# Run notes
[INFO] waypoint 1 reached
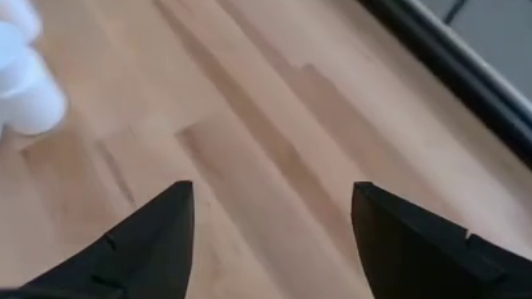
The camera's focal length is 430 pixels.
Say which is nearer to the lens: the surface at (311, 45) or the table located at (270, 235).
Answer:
table located at (270, 235)
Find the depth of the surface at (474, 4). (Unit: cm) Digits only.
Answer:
149
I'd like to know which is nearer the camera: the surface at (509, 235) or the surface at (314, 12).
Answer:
surface at (509, 235)
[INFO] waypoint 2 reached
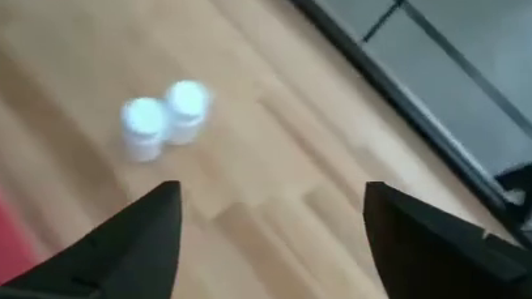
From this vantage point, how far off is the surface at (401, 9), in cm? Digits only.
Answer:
193
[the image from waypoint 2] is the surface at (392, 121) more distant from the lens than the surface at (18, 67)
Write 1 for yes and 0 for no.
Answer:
1
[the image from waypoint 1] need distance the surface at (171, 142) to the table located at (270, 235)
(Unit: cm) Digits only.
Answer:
9
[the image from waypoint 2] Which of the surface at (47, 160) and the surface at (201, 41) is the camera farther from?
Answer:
surface at (201, 41)
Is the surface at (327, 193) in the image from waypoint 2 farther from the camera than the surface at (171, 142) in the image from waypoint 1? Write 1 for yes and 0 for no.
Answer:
1
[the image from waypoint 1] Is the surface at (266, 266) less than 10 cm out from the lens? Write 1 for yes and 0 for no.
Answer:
0
